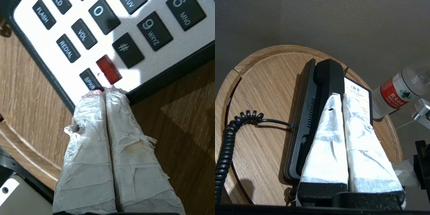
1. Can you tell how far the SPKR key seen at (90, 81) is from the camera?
13.4 centimeters.
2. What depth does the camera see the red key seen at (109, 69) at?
12.7 centimeters.
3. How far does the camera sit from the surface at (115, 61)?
12.5 centimeters.
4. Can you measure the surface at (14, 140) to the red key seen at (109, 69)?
11.7 centimeters.
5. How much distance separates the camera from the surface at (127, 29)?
11.7 centimeters.
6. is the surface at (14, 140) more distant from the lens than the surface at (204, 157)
Yep.
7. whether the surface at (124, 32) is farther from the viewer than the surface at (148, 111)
Nope.
